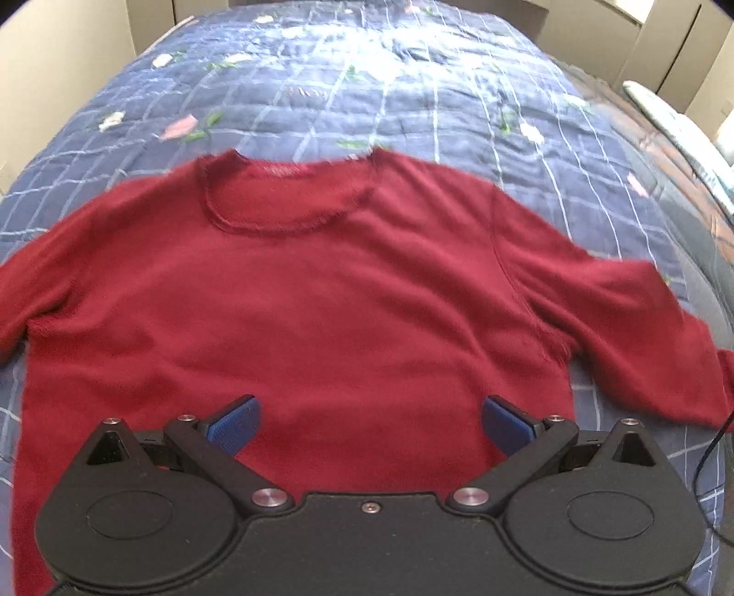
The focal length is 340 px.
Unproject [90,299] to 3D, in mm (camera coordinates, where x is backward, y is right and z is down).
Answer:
(-205, -225, -14)

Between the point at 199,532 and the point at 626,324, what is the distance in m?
0.301

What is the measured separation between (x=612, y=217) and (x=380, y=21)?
70.4 centimetres

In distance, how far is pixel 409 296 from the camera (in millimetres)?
225

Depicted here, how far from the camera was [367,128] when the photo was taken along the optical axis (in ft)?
1.125

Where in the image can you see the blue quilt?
(367, 92)

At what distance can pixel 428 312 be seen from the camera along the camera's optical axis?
0.712 ft

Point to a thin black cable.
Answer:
(707,454)

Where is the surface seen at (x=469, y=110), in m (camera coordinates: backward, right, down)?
(-0.367, 0.122, -0.262)

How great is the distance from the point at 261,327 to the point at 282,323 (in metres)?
0.014

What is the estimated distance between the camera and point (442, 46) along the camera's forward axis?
1.659 ft

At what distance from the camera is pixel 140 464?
6.1 centimetres

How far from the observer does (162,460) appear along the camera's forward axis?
0.082 m

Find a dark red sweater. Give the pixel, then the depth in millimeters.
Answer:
(349,312), 223 millimeters

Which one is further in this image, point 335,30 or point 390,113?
point 335,30

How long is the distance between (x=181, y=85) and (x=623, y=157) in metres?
0.691

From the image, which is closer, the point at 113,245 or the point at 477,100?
the point at 113,245

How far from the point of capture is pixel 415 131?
338 mm

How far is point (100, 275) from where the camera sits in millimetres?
217

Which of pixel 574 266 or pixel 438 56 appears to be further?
pixel 438 56
